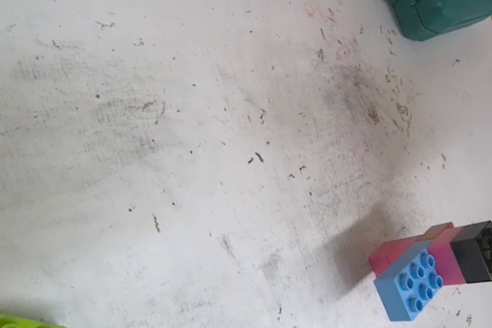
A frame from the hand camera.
### Move the light blue brick @ <408, 285>, not the camera: which way, horizontally, gets it centred in the image?
Left.

### Does the light blue brick @ <408, 285> measure more than 4.1 inches in width? Reply YES or NO.
NO.

